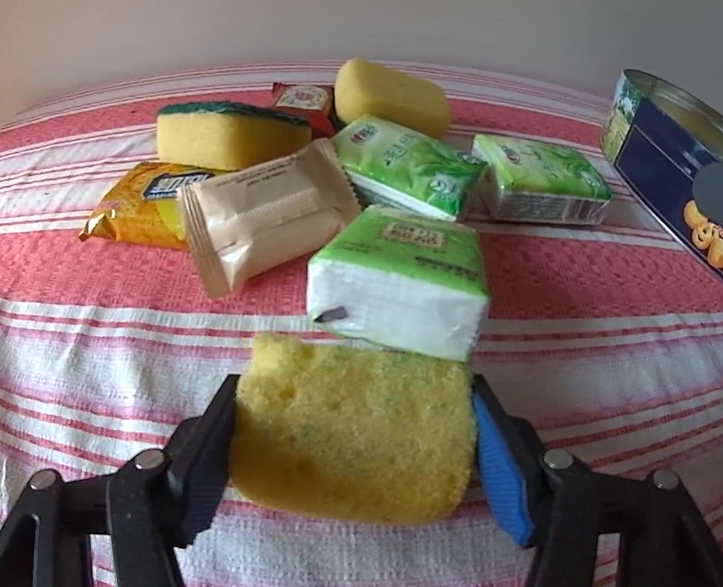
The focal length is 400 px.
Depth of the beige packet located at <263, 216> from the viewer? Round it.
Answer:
Approximately 0.14 meters.
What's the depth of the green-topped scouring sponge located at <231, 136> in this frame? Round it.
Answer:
0.14 meters, roughly.
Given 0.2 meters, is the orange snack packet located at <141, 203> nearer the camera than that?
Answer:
yes
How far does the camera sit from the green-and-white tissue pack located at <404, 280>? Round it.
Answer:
0.10 meters or so.
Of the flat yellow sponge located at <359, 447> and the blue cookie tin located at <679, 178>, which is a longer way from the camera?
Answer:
The blue cookie tin sits farther back.
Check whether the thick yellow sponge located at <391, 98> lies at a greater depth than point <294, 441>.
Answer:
yes
